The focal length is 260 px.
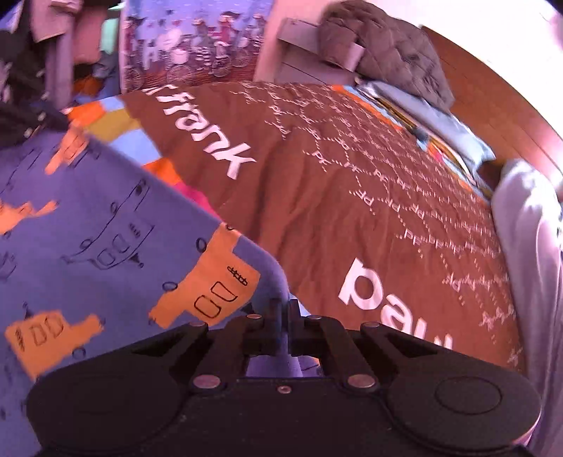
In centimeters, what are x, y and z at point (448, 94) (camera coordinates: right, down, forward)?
(84.4, -76.2, 100.7)

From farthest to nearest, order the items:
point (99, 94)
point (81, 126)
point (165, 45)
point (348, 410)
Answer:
point (99, 94), point (165, 45), point (81, 126), point (348, 410)

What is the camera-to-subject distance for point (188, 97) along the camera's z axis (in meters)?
0.374

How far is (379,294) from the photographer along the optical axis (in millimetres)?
278

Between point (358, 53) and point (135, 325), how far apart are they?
115.8 cm

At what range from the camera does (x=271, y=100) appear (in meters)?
0.492

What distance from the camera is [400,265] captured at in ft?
1.070

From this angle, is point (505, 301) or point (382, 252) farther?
point (505, 301)

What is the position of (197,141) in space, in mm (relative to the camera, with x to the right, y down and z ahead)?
(-117, -135, 322)

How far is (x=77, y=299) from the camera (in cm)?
13.6

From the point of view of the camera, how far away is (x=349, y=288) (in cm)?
26.8

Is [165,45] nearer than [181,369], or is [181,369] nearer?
[181,369]

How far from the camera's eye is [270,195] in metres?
0.310

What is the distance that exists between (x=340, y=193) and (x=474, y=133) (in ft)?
4.058

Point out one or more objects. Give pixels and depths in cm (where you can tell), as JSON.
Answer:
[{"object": "pants", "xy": [105, 229], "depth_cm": 15.7}, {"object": "pillow", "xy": [439, 116], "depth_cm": 94.2}, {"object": "white duvet", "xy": [528, 246]}]

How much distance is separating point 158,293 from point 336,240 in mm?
213

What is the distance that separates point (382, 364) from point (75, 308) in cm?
18.3

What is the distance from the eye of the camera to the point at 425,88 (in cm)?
94.2
